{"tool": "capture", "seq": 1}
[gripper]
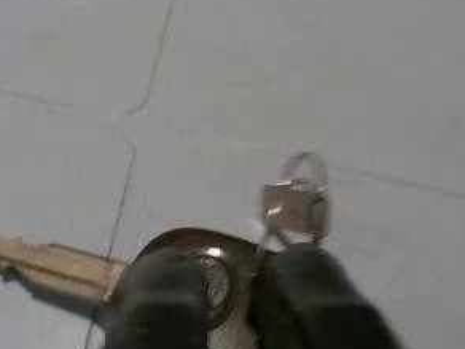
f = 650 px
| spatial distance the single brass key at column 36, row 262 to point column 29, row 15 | 99mm. |
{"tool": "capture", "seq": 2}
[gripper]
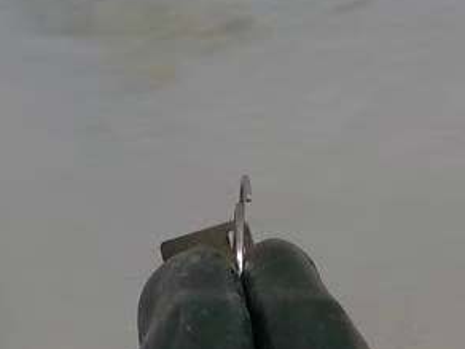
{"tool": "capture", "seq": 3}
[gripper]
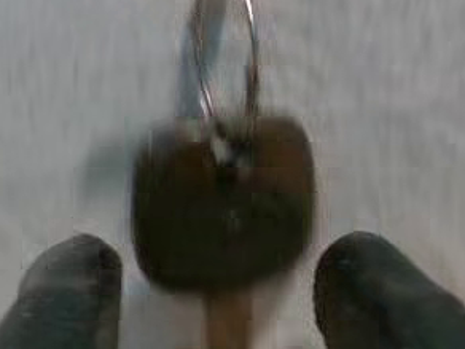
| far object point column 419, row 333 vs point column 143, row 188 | Point column 143, row 188. |
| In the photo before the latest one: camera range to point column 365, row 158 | 364mm. |
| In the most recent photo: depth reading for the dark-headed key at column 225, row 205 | 124mm. |
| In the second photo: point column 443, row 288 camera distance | 387mm. |
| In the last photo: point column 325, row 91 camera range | 108mm. |
